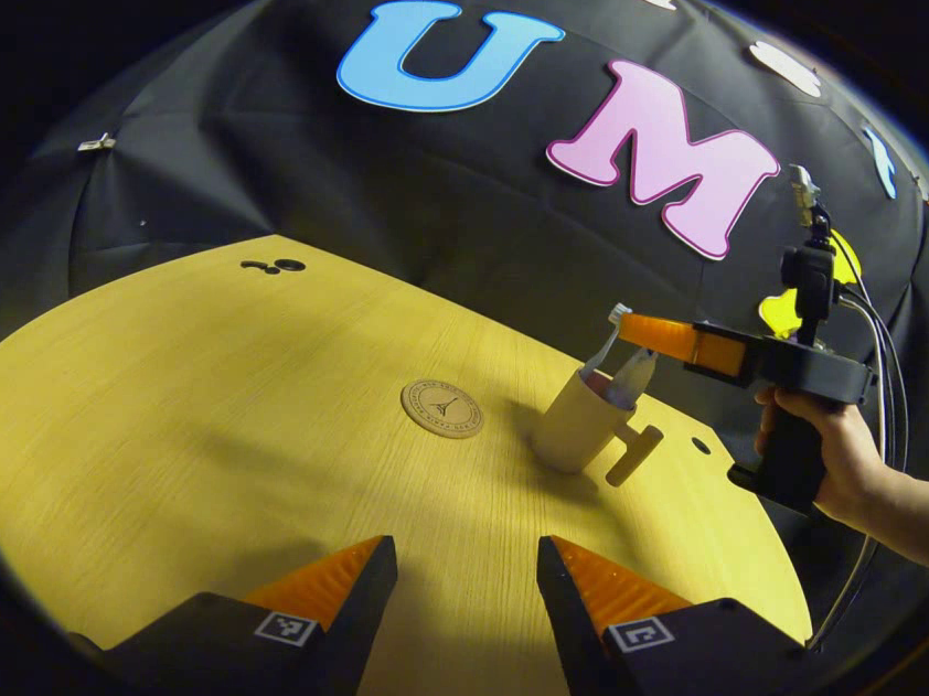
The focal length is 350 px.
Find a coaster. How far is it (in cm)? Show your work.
Position in the image: (444, 409)
Endpoints: (402, 392), (481, 424)
Apparent span = sqrt((481 - 402)^2 + (424 - 392)^2) = 85 px
Real span ≈ 9.0 cm
Distance from the camera = focal length * real span / apparent span = 350 * 9.0 / 85 = 37.1 cm
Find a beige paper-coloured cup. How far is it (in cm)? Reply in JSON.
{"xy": [580, 424], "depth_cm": 32.8}
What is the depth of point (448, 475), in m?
0.284
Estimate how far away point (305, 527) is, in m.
0.185
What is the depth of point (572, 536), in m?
0.275
